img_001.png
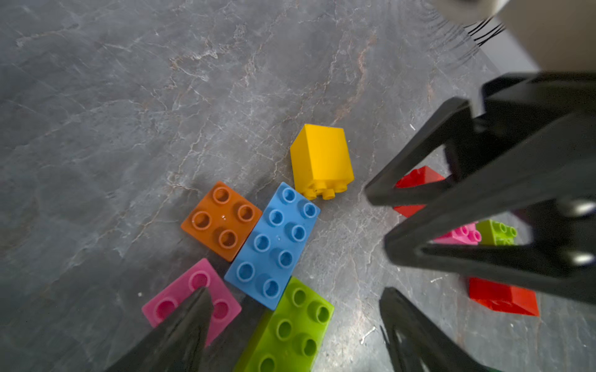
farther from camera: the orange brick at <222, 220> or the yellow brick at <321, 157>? yellow brick
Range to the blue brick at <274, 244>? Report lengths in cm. 12.1
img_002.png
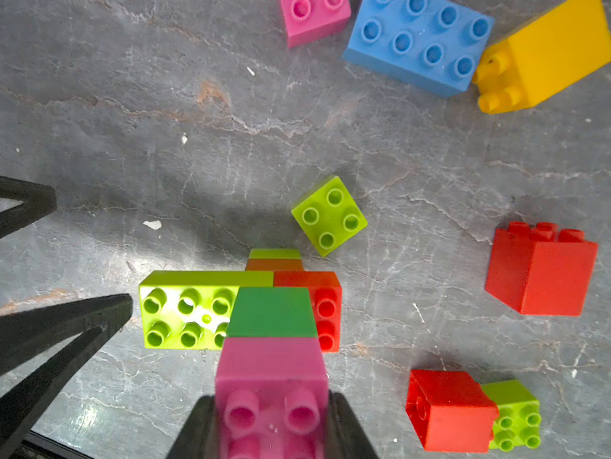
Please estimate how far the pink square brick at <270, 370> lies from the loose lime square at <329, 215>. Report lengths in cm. 10.0
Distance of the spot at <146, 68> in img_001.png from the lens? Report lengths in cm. 14.8
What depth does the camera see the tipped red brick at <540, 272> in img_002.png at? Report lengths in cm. 17.6
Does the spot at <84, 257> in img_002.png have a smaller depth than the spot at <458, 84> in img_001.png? Yes
